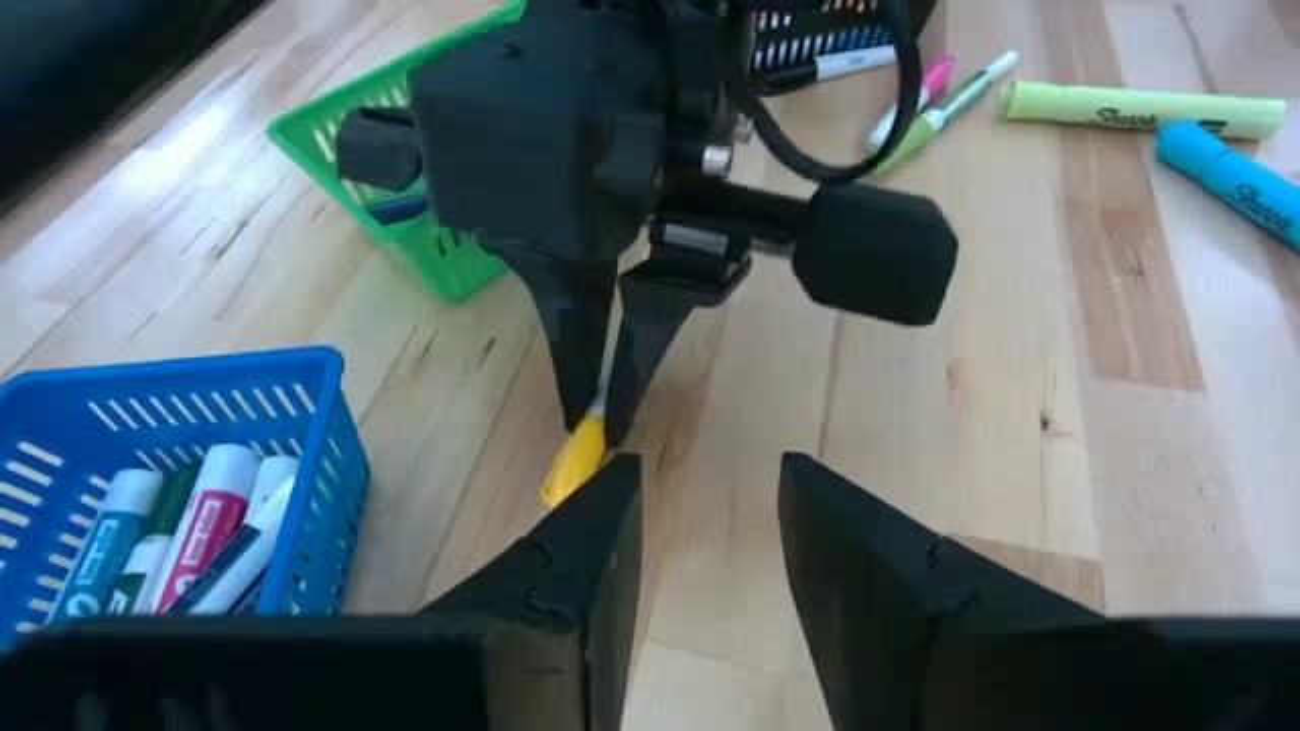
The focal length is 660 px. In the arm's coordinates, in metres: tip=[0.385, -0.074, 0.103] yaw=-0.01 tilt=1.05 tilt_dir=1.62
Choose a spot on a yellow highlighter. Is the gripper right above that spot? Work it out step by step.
Yellow highlighter: pixel (579, 457)
Where the gripper would land: (729, 675)
Error right in the image ≈ -0.047 m
Error up in the image ≈ 0.069 m
Image right, in the arm's axes = (cos(yaw), sin(yaw)) = (cos(-0.01), sin(-0.01)) = (1.000, -0.010)
Image up, in the arm's axes = (-sin(yaw), cos(yaw)) = (0.010, 1.000)
Move = error right * image right + error up * image up = -0.047 * (1.000, -0.010) + 0.069 * (0.010, 1.000) = (-0.046, 0.069) m
Goal = tip + move = (0.385, -0.074) + (-0.046, 0.069) = (0.339, -0.005) m
Distance to move = sqrt((-0.046)^2 + 0.069^2) = 0.083 m
Lined up (within 0.02 m)? 0.083 >= 0.02, so no
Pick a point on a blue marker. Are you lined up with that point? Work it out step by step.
Blue marker: pixel (1252, 189)
Where the gripper would land: (729, 675)
Error right in the image ≈ 0.233 m
Error up in the image ≈ 0.180 m
Image right, in the arm's axes = (cos(yaw), sin(yaw)) = (cos(-0.01), sin(-0.01)) = (1.000, -0.010)
Image up, in the arm's axes = (-sin(yaw), cos(yaw)) = (0.010, 1.000)
Move = error right * image right + error up * image up = 0.233 * (1.000, -0.010) + 0.180 * (0.010, 1.000) = (0.235, 0.178) m
Goal = tip + move = (0.385, -0.074) + (0.235, 0.178) = (0.620, 0.104) m
Distance to move = sqrt(0.235^2 + 0.178^2) = 0.295 m
Lined up (within 0.02 m)? 0.295 >= 0.02, so no
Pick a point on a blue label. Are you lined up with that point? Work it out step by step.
Blue label: pixel (102, 561)
Where the gripper would land: (729, 675)
Error right in the image ≈ -0.198 m
Error up in the image ≈ 0.032 m
Image right, in the arm's axes = (cos(yaw), sin(yaw)) = (cos(-0.01), sin(-0.01)) = (1.000, -0.010)
Image up, in the arm's axes = (-sin(yaw), cos(yaw)) = (0.010, 1.000)
Move = error right * image right + error up * image up = -0.198 * (1.000, -0.010) + 0.032 * (0.010, 1.000) = (-0.198, 0.034) m
Goal = tip + move = (0.385, -0.074) + (-0.198, 0.034) = (0.187, -0.040) m
Distance to move = sqrt((-0.198)^2 + 0.034^2) = 0.201 m
Lined up (within 0.02 m)? 0.201 >= 0.02, so no
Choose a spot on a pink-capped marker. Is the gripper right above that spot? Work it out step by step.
Pink-capped marker: pixel (941, 70)
Where the gripper would land: (729, 675)
Error right in the image ≈ 0.133 m
Error up in the image ≈ 0.289 m
Image right, in the arm's axes = (cos(yaw), sin(yaw)) = (cos(-0.01), sin(-0.01)) = (1.000, -0.010)
Image up, in the arm's axes = (-sin(yaw), cos(yaw)) = (0.010, 1.000)
Move = error right * image right + error up * image up = 0.133 * (1.000, -0.010) + 0.289 * (0.010, 1.000) = (0.136, 0.288) m
Goal = tip + move = (0.385, -0.074) + (0.136, 0.288) = (0.521, 0.214) m
Distance to move = sqrt(0.136^2 + 0.288^2) = 0.318 m
Lined up (within 0.02 m)? 0.318 >= 0.02, so no
